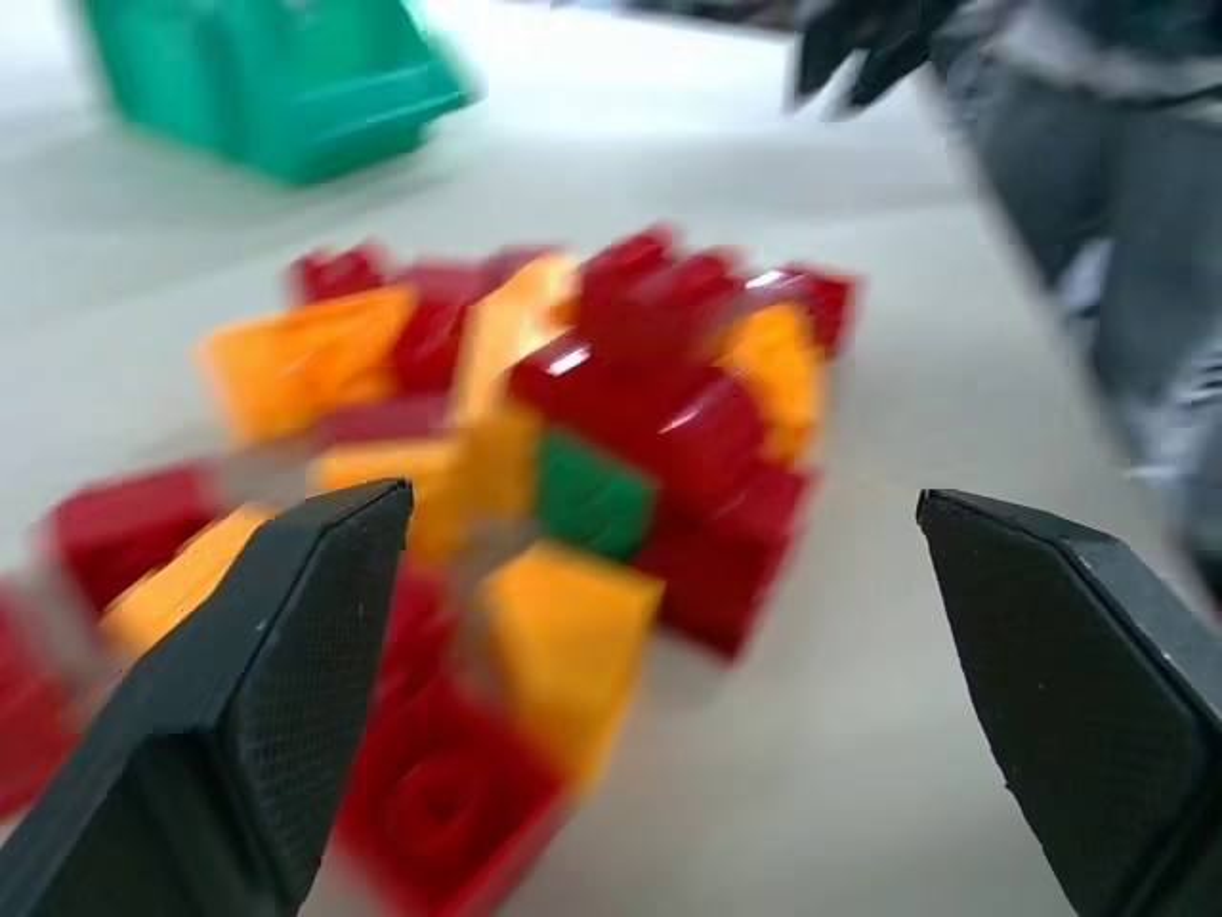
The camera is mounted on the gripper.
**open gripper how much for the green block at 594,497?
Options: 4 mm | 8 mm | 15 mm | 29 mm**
29 mm

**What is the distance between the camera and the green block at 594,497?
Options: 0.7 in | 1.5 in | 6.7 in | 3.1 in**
6.7 in

